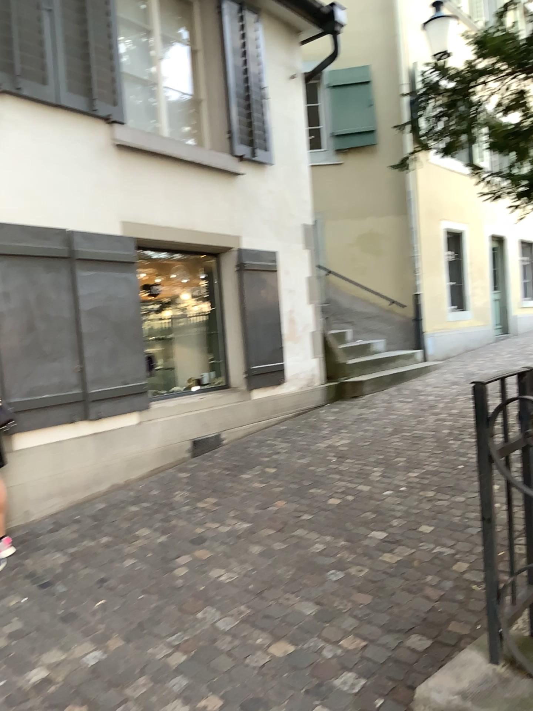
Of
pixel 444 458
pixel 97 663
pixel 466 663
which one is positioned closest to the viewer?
pixel 466 663

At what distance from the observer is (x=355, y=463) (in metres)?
4.68

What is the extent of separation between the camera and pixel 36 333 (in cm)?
420

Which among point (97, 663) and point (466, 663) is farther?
point (97, 663)

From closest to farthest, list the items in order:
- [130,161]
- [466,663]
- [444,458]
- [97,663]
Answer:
[466,663] < [97,663] < [444,458] < [130,161]

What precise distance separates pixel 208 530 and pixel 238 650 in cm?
128

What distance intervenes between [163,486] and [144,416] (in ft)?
2.18

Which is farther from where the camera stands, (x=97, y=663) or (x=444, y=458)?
(x=444, y=458)

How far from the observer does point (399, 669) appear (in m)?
2.22

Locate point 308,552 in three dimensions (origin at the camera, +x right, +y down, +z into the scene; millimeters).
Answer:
(224, 1098, 3260)

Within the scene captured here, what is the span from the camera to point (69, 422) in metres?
4.41

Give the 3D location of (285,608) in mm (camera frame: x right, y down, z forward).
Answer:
(85, 1175, 2729)

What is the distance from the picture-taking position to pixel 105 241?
4.68 meters

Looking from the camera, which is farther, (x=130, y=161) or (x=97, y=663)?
(x=130, y=161)

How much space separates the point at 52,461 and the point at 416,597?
274 cm

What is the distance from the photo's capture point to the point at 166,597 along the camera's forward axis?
2.91 m

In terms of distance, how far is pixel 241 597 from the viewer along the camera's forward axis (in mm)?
2859

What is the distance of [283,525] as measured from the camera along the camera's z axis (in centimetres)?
366

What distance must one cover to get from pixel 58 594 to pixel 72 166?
3.08 m

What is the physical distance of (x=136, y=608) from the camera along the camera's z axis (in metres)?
2.83

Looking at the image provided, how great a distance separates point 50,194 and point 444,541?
3570 millimetres

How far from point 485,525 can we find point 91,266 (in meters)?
3.72

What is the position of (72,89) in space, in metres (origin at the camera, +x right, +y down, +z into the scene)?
(-1.49, -2.01, 4.50)
